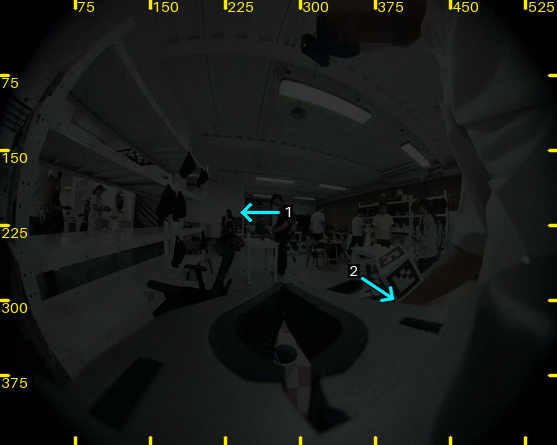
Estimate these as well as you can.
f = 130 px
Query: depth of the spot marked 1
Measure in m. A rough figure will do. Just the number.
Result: 5.0
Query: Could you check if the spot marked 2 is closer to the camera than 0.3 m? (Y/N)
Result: Y
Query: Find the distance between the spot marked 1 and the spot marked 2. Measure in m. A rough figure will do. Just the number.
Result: 5.1
